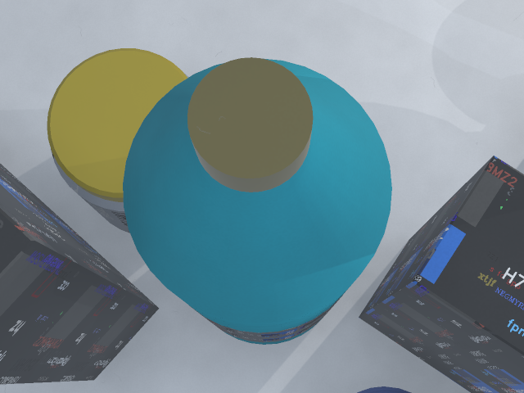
Along the viewing direction, how far away is the bottle at (x=258, y=196)?
Answer: Roughly 8.8 inches.
Estimate the camera's range to pixel (x=226, y=312).
Answer: Roughly 10.8 inches.
Please estimate how far the bottle at (x=258, y=196) lies from pixel (x=467, y=260).
Answer: Roughly 4.5 inches.
Which is closest to the camera between pixel (x=467, y=260) and pixel (x=46, y=41)?
Answer: Pixel (x=467, y=260).
How far from the camera would you say pixel (x=447, y=294) is?
Answer: Roughly 12.0 inches.
